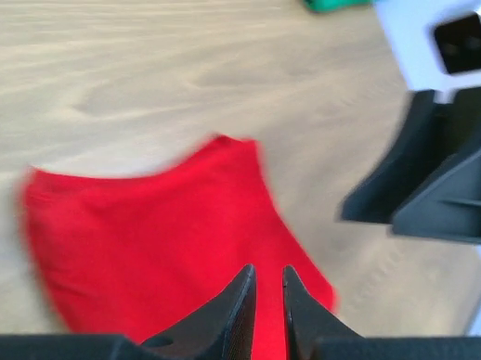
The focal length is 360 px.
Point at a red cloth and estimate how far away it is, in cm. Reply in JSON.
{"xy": [133, 252], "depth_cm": 25.9}
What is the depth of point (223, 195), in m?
0.322
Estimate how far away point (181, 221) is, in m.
0.290
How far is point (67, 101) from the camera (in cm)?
25.4
